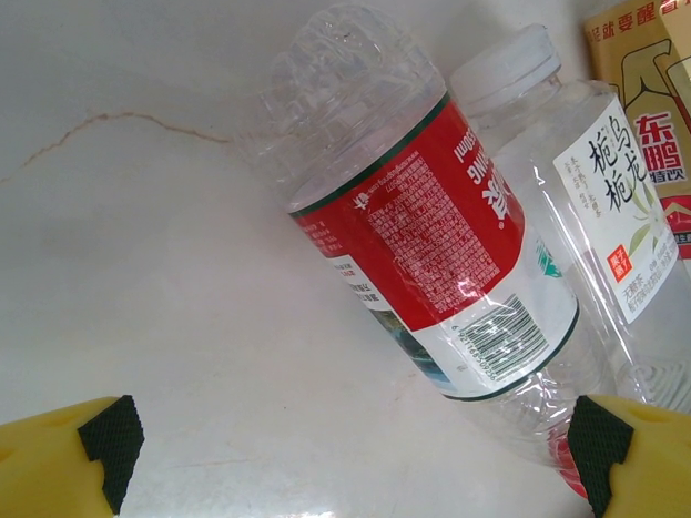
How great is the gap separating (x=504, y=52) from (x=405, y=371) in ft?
0.44

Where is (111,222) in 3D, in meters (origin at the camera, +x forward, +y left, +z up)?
(0.137, 0.074, 0.012)

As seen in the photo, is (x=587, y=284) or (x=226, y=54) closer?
(x=226, y=54)

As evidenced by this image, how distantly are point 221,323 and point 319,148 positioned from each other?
74mm

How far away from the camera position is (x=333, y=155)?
0.12 metres

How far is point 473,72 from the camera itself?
168mm

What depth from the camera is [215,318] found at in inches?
6.01

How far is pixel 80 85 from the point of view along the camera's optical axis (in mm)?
131

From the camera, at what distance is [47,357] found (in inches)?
5.13

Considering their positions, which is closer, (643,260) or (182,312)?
(182,312)

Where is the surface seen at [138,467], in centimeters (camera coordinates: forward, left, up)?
(14.3, 6.8, -6.9)

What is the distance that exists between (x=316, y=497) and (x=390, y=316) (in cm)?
8.6

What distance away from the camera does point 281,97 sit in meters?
0.11

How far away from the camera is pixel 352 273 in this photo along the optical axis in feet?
0.46

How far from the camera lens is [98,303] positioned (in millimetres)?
136

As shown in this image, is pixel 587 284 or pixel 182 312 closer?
pixel 182 312

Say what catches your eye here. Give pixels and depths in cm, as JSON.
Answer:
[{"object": "white-labelled bottle", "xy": [610, 212], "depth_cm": 17.2}, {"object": "red-labelled bottle", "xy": [433, 246], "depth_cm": 12.7}]

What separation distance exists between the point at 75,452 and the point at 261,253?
0.301 ft
